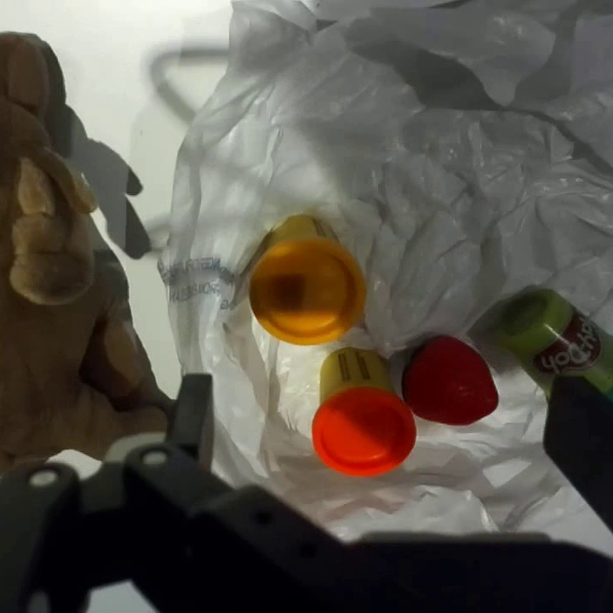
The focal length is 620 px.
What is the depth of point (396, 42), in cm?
24.0
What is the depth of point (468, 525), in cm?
31.3
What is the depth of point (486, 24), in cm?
23.4
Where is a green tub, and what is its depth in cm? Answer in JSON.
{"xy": [561, 341], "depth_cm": 29.8}
